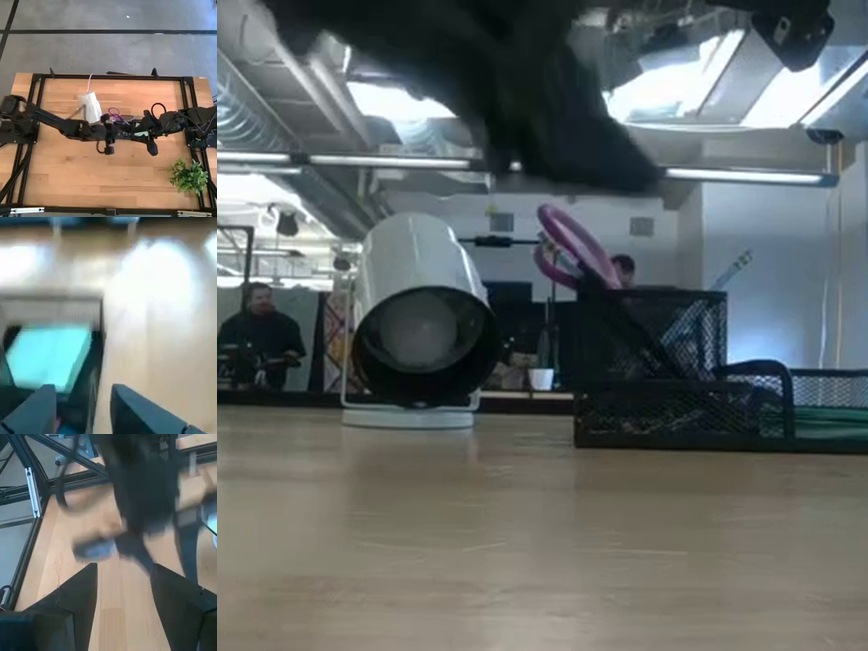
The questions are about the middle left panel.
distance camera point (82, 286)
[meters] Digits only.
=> 0.366
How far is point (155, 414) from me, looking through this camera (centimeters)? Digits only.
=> 8.2
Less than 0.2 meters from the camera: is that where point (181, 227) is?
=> no
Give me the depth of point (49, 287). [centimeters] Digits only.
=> 36.8
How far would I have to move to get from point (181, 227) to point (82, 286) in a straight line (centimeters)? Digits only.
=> 16.9
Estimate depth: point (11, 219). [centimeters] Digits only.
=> 46.4
